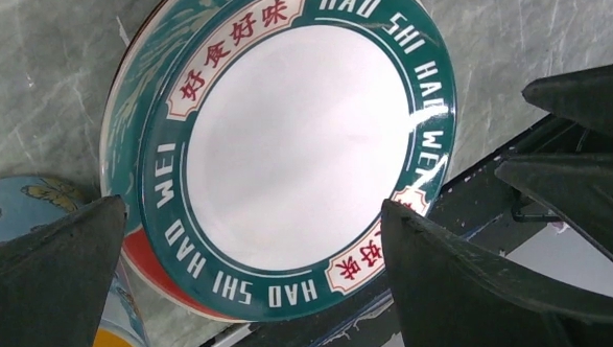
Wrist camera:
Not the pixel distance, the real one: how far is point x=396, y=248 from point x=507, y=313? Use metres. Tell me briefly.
roughly 0.059 m
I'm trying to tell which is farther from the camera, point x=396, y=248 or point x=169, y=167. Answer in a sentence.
Point x=169, y=167 is the farther one.
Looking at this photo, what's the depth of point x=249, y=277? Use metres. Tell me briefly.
Close to 0.264 m.
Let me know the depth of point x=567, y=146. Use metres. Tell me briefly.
0.448 m or so.
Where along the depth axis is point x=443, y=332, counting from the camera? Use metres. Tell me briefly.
0.099 m from the camera.
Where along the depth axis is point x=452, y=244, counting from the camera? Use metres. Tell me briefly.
0.105 m, roughly.
